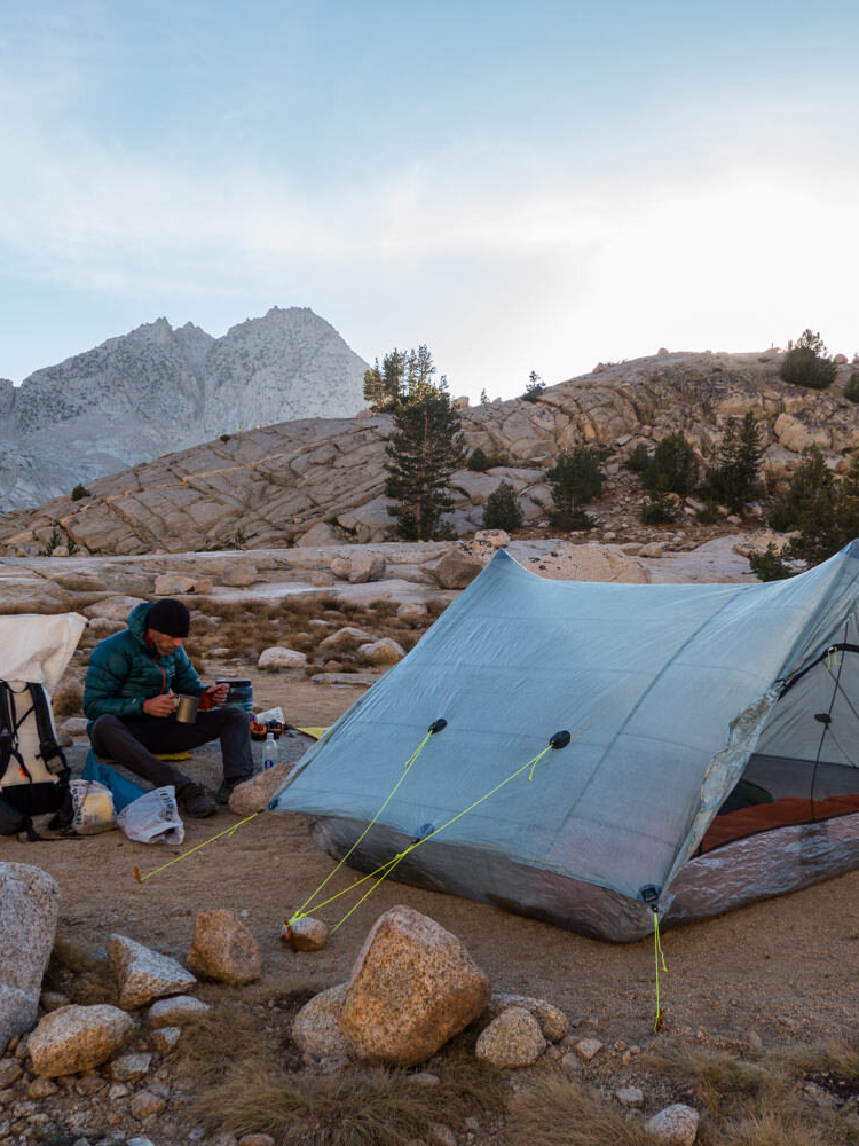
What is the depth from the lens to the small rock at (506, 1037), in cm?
340.4
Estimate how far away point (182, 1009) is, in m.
3.648
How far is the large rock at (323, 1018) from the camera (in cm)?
353.3
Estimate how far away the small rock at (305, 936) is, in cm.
459.0
